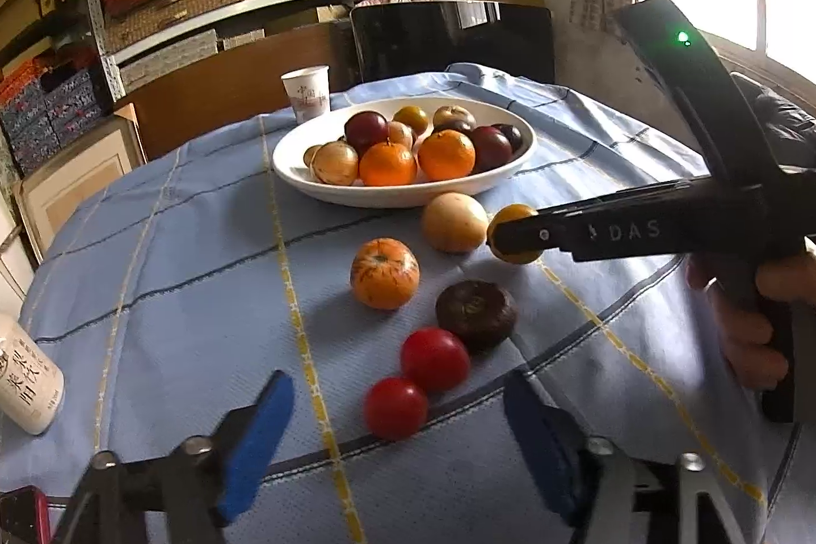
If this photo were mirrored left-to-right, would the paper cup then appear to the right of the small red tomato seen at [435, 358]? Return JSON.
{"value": "yes"}
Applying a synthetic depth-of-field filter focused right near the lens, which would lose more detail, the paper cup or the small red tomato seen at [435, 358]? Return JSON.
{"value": "the paper cup"}
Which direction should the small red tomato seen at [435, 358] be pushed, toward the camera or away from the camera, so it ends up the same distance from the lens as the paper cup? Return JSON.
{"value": "away from the camera"}
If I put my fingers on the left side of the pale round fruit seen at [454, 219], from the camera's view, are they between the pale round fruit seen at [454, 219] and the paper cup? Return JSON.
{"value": "yes"}
